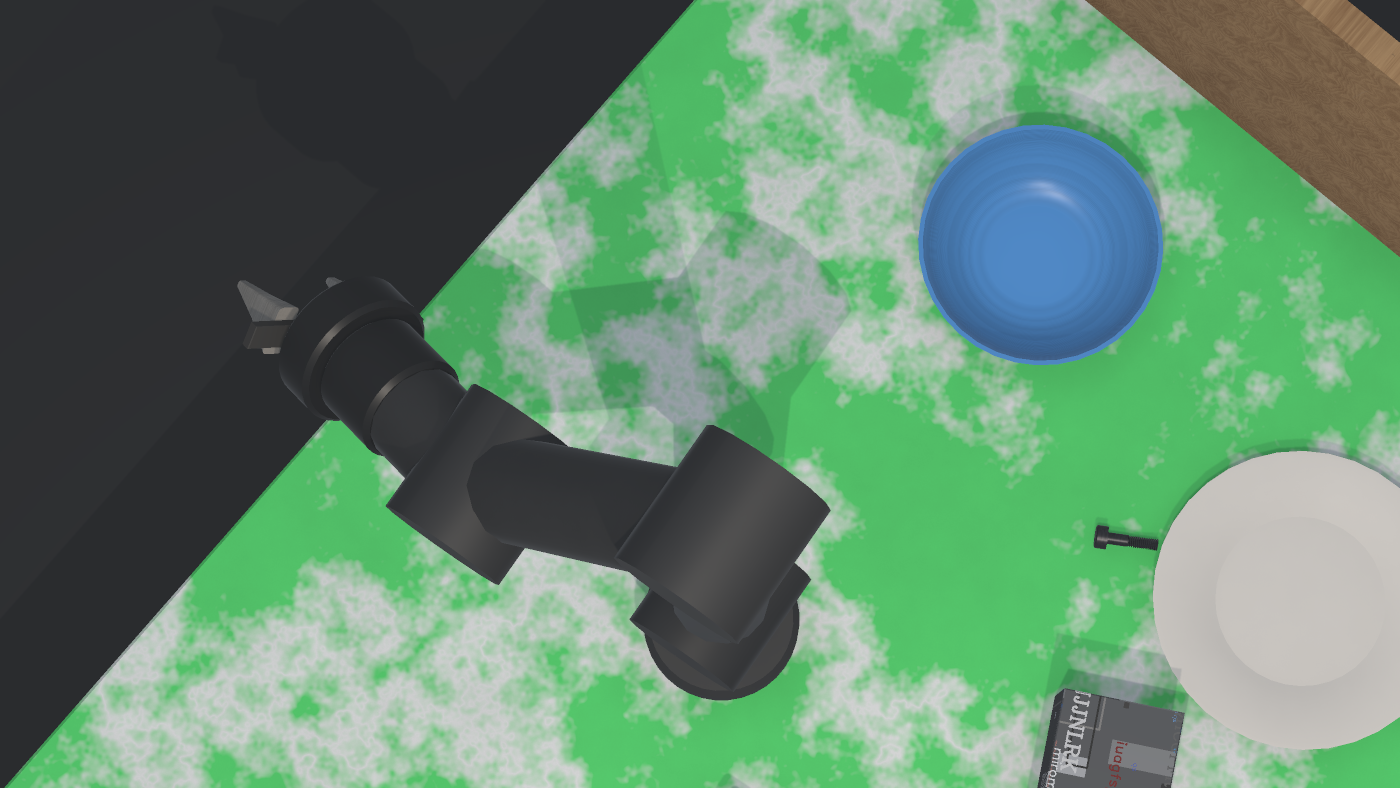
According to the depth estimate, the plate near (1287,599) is 2.4 m from the camera.
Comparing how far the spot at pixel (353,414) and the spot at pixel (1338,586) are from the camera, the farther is the spot at pixel (1338,586).
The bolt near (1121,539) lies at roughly 2.4 m from the camera.
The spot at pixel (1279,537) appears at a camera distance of 2.4 m.
